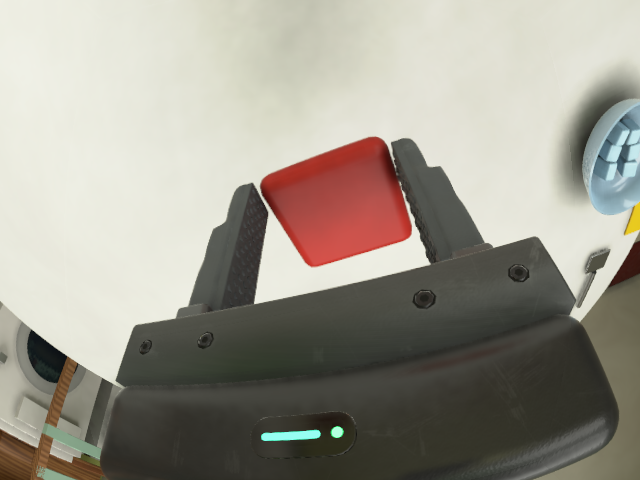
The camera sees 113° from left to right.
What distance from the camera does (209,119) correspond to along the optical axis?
0.859 ft

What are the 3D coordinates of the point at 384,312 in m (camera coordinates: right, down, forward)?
(0.013, 0.014, 0.063)

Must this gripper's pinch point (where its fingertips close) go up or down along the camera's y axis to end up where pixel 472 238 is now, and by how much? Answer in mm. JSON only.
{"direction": "down", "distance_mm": 29}

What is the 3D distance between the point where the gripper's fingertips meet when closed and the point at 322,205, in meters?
0.01

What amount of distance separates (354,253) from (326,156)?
0.06 m

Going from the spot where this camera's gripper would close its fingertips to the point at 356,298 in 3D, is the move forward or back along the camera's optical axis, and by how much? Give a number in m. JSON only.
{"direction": "back", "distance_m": 0.084}

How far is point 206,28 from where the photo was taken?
207 mm

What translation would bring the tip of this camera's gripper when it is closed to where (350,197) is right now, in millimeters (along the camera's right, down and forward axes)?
(12, 9, 1)

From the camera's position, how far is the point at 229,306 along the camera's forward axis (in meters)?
0.10

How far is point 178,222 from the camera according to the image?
1.111 feet

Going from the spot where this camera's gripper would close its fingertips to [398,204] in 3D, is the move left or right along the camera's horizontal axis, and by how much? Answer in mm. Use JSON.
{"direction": "right", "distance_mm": 36}

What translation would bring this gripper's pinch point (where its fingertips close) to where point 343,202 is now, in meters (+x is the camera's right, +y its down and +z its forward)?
(0.009, 0.011, 0.003)

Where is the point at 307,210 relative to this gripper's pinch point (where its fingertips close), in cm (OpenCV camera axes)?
(-0.9, 1.5, 0.6)

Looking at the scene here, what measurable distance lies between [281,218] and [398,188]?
0.195 feet

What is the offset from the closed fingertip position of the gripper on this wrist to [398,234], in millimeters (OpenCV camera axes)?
(39, 26, 17)

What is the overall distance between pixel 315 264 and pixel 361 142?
7.5 centimetres

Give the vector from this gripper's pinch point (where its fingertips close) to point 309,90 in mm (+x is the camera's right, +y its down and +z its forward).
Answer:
(-11, -94, 97)

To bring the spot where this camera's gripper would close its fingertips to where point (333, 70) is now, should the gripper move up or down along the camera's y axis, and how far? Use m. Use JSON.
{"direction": "up", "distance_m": 0.107}

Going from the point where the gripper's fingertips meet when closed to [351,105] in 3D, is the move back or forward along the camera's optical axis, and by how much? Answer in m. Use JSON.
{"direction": "forward", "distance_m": 0.106}

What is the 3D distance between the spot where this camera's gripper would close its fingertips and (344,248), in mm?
43
